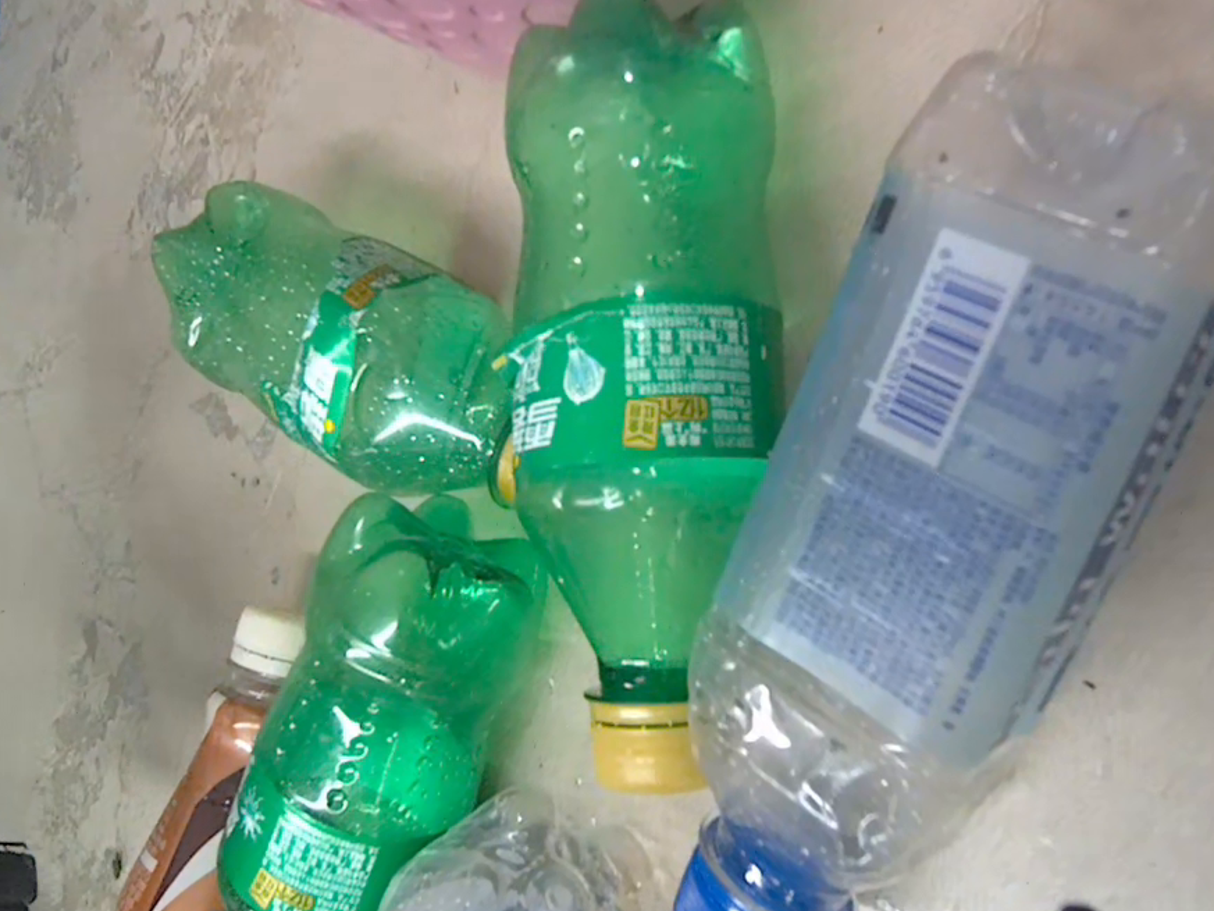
grip width for the label near (647, 377) - 29 mm
the label near (647, 377) span - 56 mm
